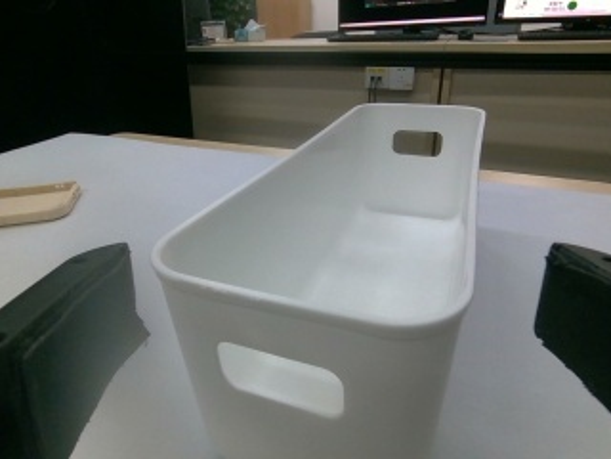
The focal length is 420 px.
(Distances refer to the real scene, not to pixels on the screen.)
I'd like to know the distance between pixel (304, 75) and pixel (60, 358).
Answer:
1.64 metres
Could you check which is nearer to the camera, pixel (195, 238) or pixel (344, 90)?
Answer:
Pixel (195, 238)
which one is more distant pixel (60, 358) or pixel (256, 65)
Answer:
Pixel (256, 65)
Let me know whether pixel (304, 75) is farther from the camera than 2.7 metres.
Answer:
No
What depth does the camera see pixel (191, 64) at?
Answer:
1.40 metres
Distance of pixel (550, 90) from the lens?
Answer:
1.32 metres
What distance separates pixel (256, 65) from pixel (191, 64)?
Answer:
0.25 metres
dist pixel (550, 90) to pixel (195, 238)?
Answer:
1.50 metres
